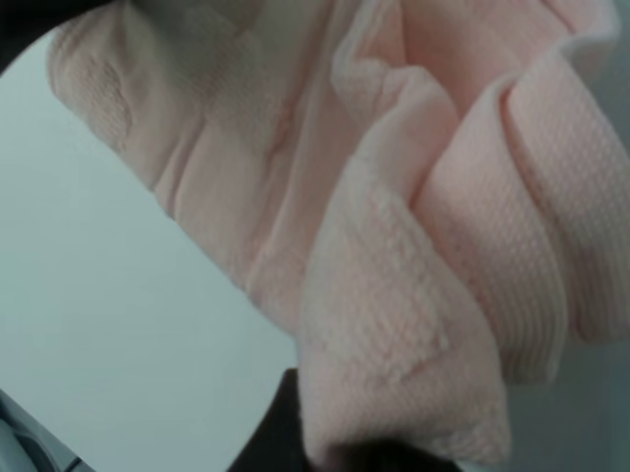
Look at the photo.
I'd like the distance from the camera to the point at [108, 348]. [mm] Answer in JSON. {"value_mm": 277}
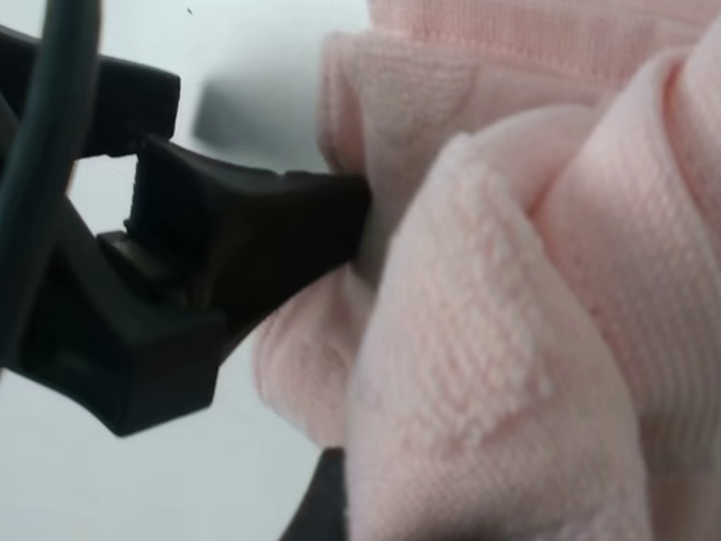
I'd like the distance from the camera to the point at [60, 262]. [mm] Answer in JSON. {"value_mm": 135}
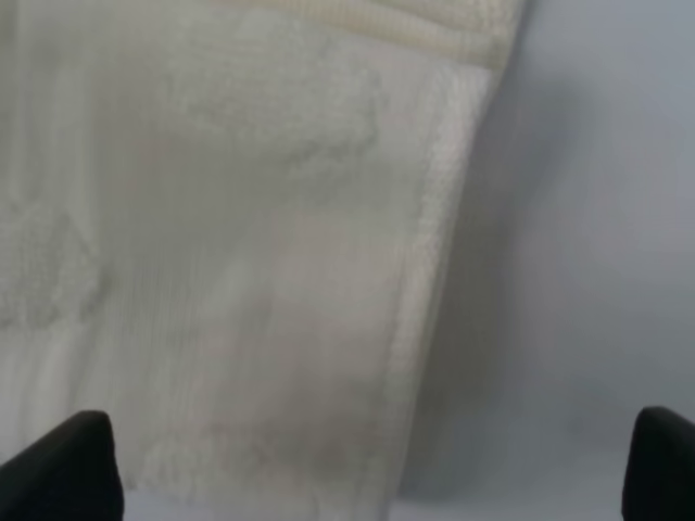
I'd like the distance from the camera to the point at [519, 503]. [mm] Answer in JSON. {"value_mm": 173}
